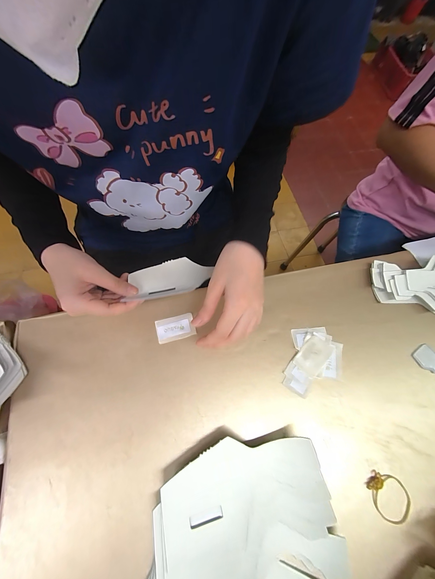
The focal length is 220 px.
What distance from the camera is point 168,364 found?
299 mm

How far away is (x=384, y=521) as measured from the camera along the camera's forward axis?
0.246 m

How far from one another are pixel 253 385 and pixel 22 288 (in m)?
0.492

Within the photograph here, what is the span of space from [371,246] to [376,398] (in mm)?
426

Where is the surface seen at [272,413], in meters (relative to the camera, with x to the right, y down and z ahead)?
(0.073, 0.164, 0.286)

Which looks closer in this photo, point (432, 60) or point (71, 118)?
point (71, 118)

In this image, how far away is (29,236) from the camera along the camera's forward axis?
0.282 metres

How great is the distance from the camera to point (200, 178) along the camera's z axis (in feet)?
0.853

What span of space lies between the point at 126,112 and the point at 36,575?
1.534ft

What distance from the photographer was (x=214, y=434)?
0.272 metres

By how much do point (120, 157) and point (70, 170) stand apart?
6.3 cm

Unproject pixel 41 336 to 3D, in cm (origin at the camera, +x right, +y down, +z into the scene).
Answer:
(-24.8, 6.6, 30.3)

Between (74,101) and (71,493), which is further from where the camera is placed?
(71,493)

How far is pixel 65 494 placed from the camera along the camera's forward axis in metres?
0.241

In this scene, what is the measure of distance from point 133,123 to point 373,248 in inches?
23.75

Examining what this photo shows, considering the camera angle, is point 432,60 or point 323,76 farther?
point 432,60

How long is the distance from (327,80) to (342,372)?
35.1cm

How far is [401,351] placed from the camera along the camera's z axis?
322mm

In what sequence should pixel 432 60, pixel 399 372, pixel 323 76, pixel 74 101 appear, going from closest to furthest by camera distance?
pixel 74 101 < pixel 323 76 < pixel 399 372 < pixel 432 60

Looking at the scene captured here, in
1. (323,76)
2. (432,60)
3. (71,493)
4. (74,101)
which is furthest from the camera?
(432,60)

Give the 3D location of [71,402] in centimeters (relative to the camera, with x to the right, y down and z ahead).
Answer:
(-18.5, 14.3, 27.3)

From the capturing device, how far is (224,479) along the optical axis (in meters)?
0.240

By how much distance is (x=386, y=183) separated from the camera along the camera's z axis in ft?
1.819
